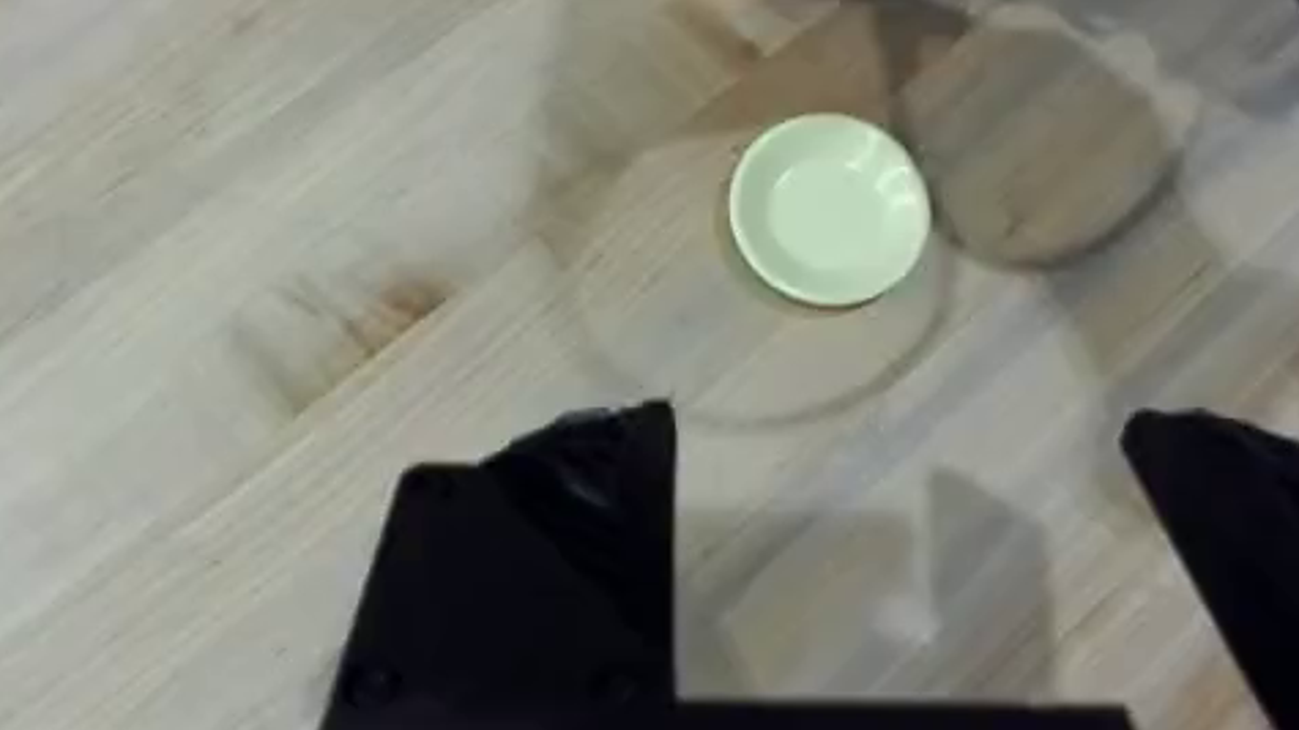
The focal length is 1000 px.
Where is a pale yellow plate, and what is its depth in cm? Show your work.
Position in the image: (829, 198)
Endpoints: (731, 210), (928, 210)
Size in the image = 928 - 731 = 197 px
Physical size ≈ 7.8 cm
Distance = focal length × physical size / size in the image = 1000 × 7.8 / 197 = 39.6 cm
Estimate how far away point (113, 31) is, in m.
0.405
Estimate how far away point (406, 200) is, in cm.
39.5
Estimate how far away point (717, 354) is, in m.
0.388
